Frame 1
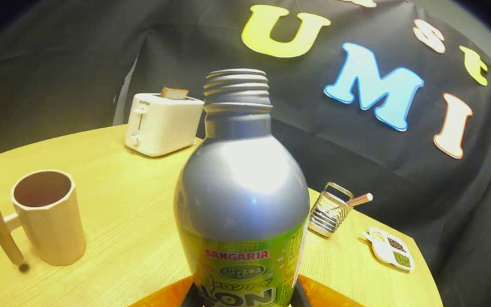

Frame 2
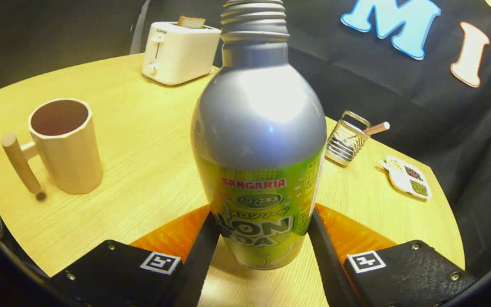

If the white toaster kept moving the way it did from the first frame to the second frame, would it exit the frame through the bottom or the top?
the top
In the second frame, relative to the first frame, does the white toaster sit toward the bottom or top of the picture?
top
